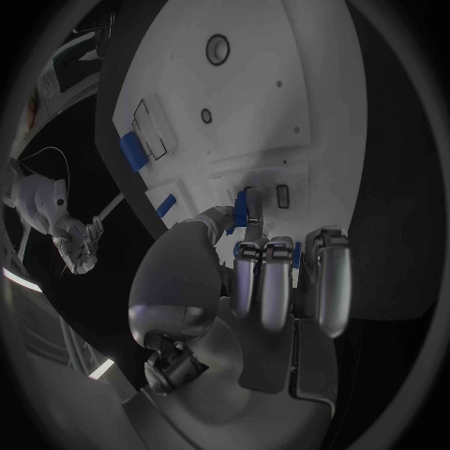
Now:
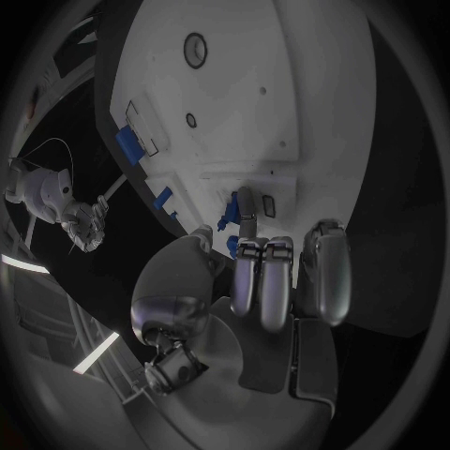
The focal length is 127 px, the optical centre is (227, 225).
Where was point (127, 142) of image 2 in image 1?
[130, 148]
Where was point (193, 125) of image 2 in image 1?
[208, 120]
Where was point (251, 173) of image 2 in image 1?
[264, 166]
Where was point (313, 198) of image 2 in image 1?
[324, 182]
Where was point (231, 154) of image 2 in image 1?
[246, 146]
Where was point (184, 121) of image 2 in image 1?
[198, 117]
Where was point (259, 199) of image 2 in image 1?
[273, 190]
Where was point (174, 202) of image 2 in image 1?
[177, 210]
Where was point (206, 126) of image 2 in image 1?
[222, 120]
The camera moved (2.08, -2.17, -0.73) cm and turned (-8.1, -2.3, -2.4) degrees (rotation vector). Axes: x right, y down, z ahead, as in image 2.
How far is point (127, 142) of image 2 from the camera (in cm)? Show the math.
In image 1: (130, 148)
Lens distortion: too large to triangulate
Depth ≈ 16.6 cm
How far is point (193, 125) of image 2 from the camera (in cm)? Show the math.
In image 1: (208, 120)
Lens distortion: too large to triangulate
Depth ≈ 10.2 cm
